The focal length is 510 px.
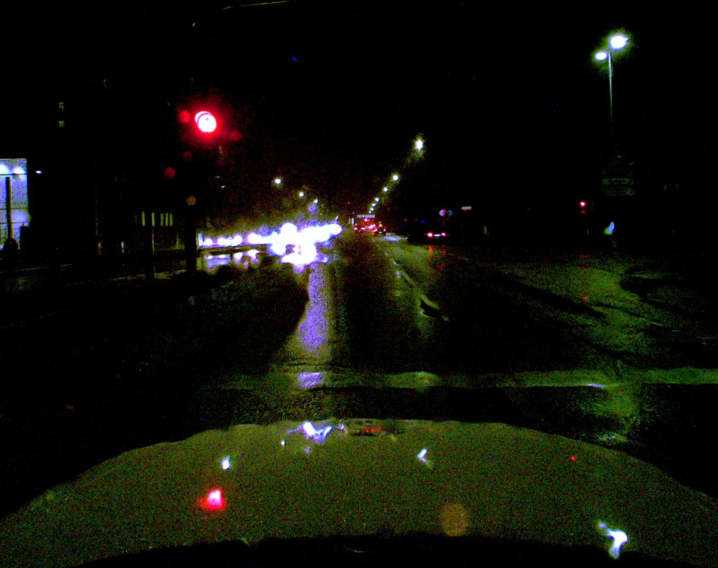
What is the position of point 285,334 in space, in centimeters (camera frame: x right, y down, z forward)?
(-109, 72, 766)

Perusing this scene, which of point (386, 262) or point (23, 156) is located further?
point (23, 156)

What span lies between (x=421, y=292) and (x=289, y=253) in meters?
6.15

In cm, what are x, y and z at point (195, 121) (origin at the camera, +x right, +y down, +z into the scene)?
(-281, -277, 851)

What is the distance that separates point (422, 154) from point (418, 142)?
5327mm

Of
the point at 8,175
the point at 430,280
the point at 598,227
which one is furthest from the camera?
the point at 598,227

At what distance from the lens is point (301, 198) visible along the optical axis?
137 ft

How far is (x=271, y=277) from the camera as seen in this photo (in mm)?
13409

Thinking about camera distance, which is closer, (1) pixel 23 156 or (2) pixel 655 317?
(2) pixel 655 317

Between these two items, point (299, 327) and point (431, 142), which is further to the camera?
point (431, 142)

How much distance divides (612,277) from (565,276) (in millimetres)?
1218

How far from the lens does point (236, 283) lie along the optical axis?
11175 millimetres

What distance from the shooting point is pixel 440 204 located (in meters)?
52.4

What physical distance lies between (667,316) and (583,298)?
2081mm

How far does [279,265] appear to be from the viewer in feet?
56.6

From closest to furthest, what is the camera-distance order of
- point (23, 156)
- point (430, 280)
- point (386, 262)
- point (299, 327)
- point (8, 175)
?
point (299, 327)
point (430, 280)
point (386, 262)
point (8, 175)
point (23, 156)

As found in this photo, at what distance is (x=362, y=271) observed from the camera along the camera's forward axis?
672 inches

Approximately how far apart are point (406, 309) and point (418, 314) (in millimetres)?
634

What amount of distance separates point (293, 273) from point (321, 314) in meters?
6.20

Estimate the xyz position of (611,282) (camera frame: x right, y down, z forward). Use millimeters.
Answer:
(6412, -52, 12976)

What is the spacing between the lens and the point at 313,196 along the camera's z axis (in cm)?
4163

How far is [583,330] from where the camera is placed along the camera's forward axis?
7.59 meters

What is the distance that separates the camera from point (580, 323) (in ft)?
26.3
